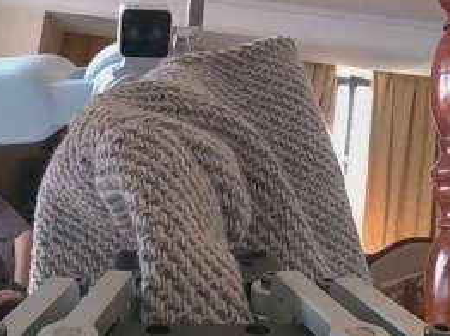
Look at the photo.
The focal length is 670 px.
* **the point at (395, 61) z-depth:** 4.93 meters
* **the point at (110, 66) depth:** 0.58 meters
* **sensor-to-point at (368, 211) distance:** 5.17 meters
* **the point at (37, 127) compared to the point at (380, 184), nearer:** the point at (37, 127)
